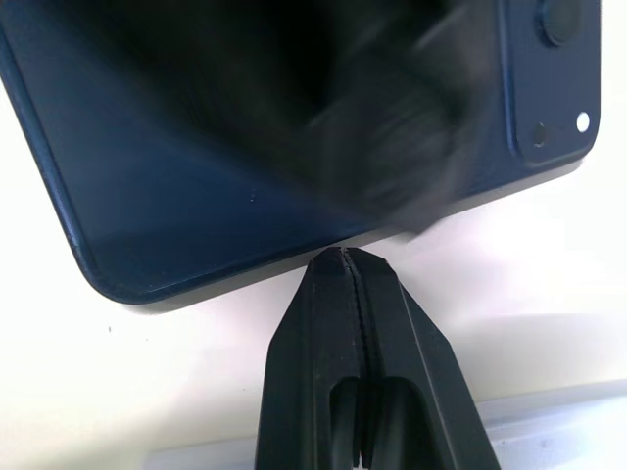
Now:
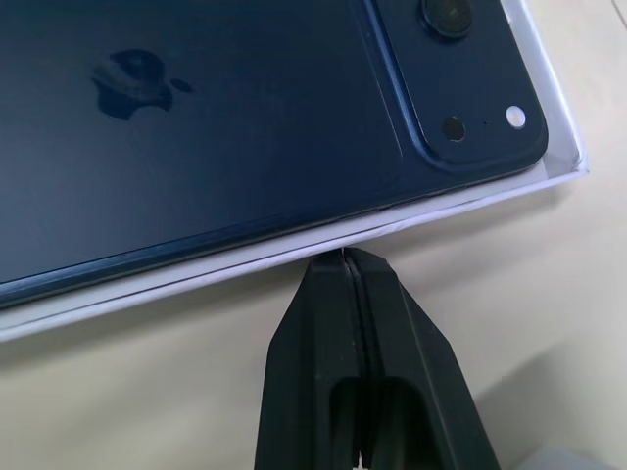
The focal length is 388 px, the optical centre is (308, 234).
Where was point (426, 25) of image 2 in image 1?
moved
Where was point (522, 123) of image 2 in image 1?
moved
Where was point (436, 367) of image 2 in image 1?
on the gripper
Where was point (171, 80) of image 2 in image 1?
out of view
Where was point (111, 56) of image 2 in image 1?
out of view
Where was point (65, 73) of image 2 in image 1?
out of view
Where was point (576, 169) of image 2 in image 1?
out of view
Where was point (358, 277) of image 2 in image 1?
on the gripper
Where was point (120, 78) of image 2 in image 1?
out of view
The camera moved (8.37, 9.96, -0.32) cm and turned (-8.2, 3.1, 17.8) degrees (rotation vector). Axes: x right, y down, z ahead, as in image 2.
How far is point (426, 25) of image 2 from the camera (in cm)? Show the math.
In image 1: it moved, so can't triangulate
Depth: about 10.7 cm
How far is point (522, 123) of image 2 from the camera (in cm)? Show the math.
In image 1: it moved, so can't triangulate
Depth: about 11.2 cm
